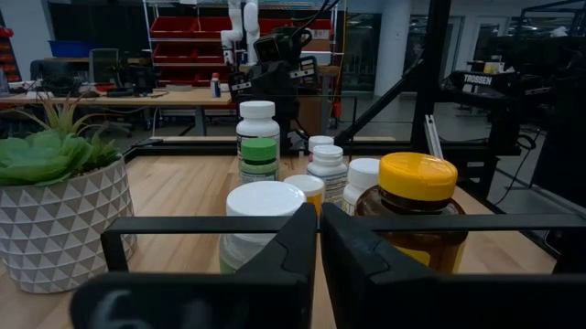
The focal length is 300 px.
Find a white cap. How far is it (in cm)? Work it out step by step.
Position in the image: (257, 109)
Endpoints: (240, 109), (275, 109)
Span in the image = 275 - 240 = 35 px
Actual span ≈ 5.0 cm
Depth = focal length · actual span / span in the image = 300 · 5.0 / 35 = 42.9 cm
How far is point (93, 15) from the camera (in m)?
3.842
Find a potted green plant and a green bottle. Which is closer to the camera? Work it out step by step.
Potted green plant: at (64, 181), depth ≈ 28.7 cm
Green bottle: at (259, 164), depth ≈ 35.5 cm
Depths: 28.7 < 35.5
Closer to the camera: potted green plant
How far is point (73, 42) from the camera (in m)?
3.547
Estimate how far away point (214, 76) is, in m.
2.424
